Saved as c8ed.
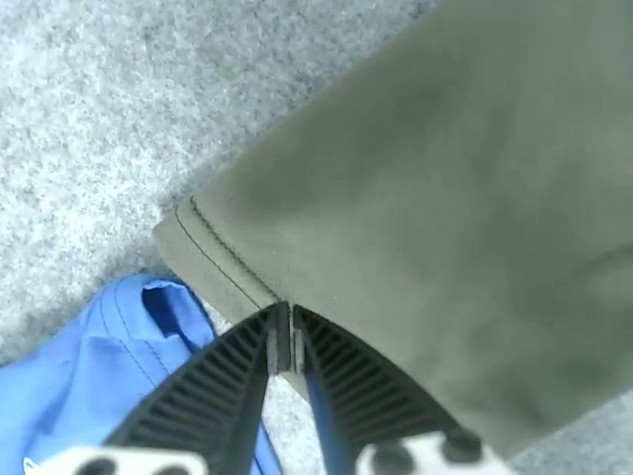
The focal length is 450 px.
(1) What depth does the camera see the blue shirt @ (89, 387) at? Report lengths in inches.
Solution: 6.4 inches
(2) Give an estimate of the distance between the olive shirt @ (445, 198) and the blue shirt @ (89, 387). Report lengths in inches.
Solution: 5.6 inches
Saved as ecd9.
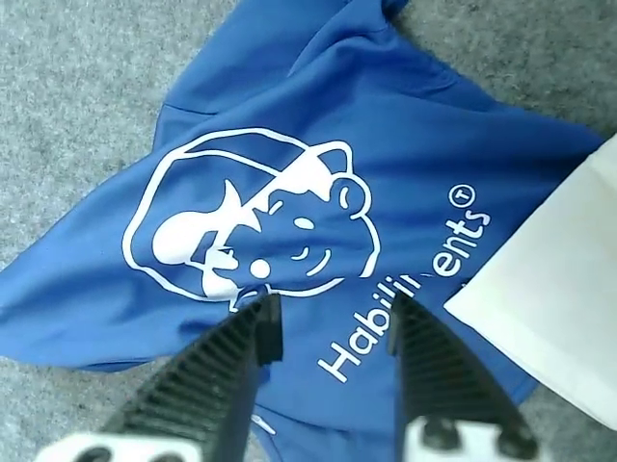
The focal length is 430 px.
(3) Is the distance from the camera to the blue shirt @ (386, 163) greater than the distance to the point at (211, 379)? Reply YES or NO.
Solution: YES
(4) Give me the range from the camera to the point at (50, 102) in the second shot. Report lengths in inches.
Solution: 10.0 inches
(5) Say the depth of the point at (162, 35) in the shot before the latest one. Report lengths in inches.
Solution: 5.5 inches
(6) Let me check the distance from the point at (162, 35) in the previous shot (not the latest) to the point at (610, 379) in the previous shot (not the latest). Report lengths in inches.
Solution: 7.8 inches
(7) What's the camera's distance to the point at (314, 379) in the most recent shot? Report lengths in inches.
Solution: 9.9 inches
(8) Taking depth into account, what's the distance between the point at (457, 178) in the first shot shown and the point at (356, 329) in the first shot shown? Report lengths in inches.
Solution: 2.5 inches
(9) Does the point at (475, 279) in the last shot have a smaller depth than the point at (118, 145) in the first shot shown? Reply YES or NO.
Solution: NO
